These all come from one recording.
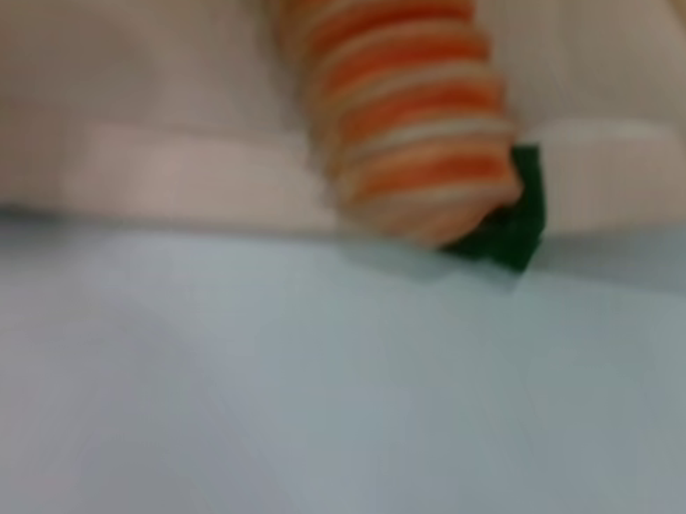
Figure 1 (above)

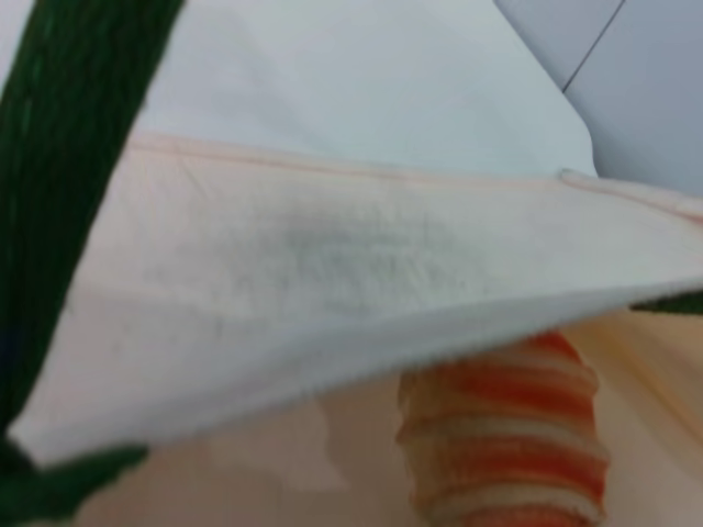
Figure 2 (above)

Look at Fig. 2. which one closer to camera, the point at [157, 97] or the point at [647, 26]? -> The point at [157, 97] is closer to the camera.
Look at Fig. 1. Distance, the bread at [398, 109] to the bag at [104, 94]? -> Looks like 8.8 cm.
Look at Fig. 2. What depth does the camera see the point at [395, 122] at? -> The point at [395, 122] sits about 41.1 cm away.
